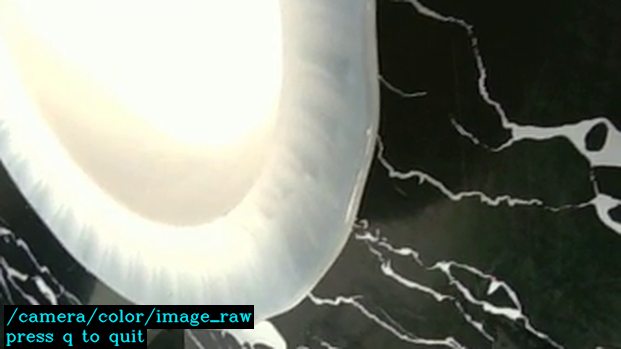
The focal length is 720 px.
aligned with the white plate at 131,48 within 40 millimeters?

No

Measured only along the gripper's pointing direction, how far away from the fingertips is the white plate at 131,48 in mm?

114 millimeters

